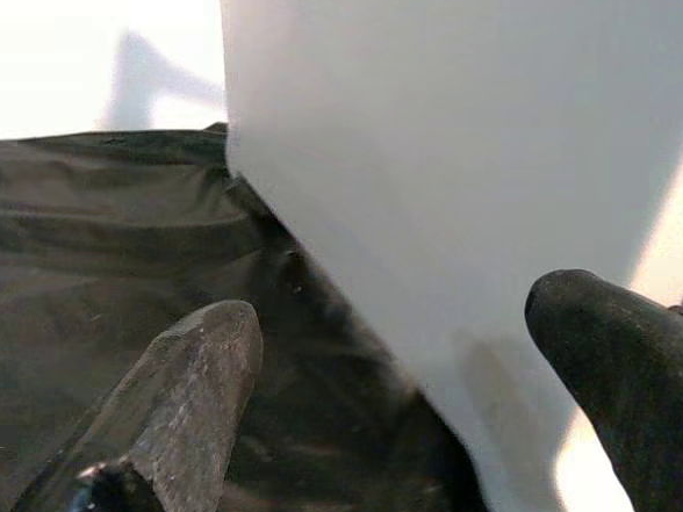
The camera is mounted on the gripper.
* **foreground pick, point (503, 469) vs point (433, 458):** point (503, 469)
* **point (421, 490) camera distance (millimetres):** 215
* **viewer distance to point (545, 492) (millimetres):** 172
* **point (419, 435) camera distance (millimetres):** 236
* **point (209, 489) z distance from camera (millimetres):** 75
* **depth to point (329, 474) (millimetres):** 216
